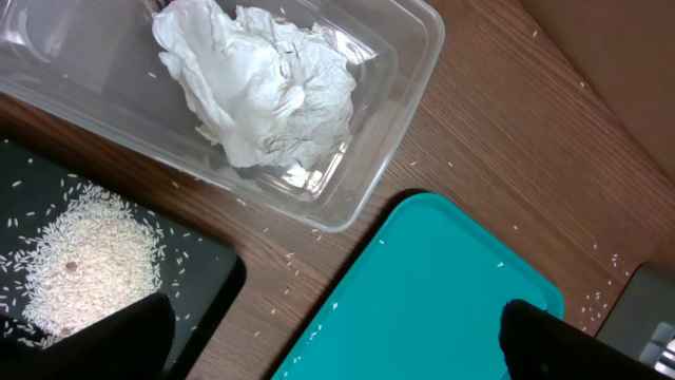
Is the black tray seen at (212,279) right of the gripper or left of it? Tell me briefly. left
Report the distance the black tray lies ahead of the fingertips along the gripper's heading. Tell me briefly. Looks like 19.9 centimeters.
